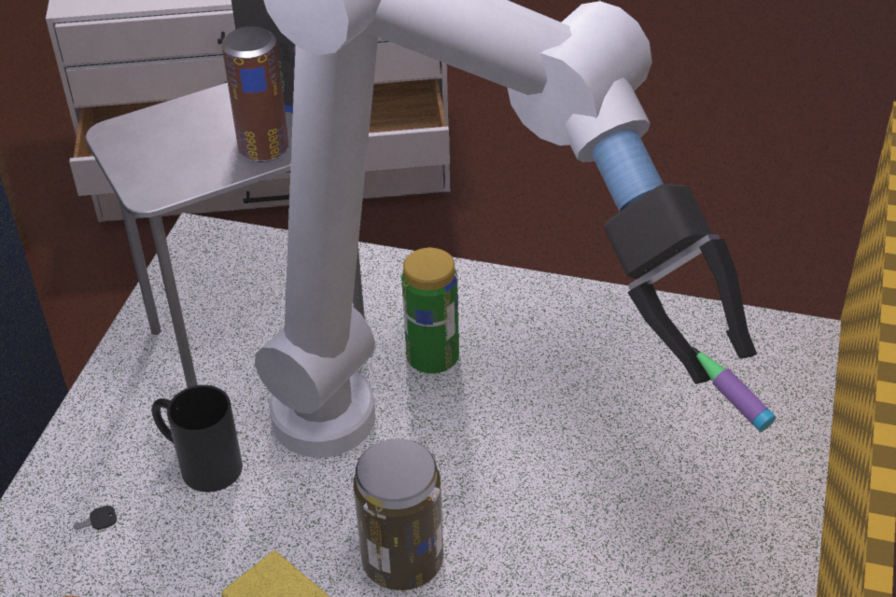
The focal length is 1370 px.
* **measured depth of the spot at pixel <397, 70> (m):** 2.9
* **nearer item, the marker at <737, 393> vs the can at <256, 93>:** marker
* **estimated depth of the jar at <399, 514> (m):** 1.3
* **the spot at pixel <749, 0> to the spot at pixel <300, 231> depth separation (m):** 2.4
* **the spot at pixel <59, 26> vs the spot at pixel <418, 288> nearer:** spot at pixel <418, 288>
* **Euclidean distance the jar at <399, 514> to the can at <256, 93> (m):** 0.4
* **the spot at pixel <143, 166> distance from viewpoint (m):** 1.4
